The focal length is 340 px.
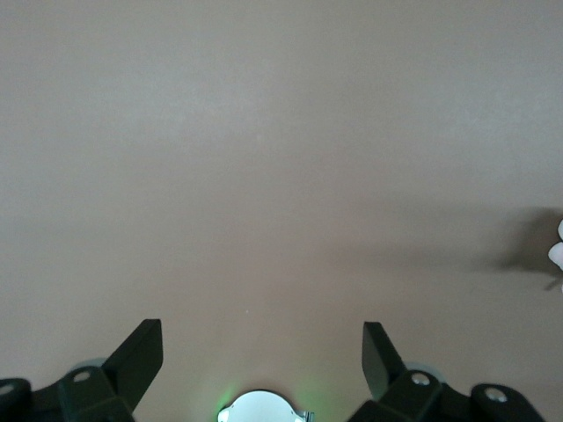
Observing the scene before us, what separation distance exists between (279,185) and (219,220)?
0.13 metres

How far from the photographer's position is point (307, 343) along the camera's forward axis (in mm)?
663

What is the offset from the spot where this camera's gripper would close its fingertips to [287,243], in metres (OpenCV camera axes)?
(0.016, -0.008, 0.464)

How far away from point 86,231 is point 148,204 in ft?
0.46

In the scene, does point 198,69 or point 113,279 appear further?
point 113,279

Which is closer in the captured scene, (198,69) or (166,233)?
(198,69)

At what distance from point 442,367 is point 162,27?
79.9 cm

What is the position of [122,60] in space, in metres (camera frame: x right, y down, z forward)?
(-0.281, -0.269, 0.589)

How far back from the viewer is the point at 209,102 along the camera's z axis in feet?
1.94

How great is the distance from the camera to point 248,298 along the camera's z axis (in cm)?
65.5

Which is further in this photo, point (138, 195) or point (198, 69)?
point (138, 195)

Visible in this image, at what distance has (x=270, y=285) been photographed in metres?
0.65

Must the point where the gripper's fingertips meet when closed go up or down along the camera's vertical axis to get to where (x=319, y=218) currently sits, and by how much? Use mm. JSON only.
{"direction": "up", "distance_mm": 56}

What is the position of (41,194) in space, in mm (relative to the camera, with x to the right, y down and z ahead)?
(-465, -38, 648)

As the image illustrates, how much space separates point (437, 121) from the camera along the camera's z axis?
56.9cm

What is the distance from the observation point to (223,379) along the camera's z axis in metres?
0.69

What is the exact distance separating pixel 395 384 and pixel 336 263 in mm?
526

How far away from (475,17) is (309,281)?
0.52 meters

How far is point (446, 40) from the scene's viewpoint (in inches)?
21.46

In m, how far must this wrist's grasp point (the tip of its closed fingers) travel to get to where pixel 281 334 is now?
0.53

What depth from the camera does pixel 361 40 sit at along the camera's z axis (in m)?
0.55

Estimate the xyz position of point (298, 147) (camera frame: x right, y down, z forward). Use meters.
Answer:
(0.026, -0.118, 0.594)

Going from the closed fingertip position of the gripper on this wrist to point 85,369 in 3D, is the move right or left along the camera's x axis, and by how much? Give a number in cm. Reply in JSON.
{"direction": "left", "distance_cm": 5.4}

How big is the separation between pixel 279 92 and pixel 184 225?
295 mm

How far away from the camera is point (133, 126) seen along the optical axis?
24.01 inches
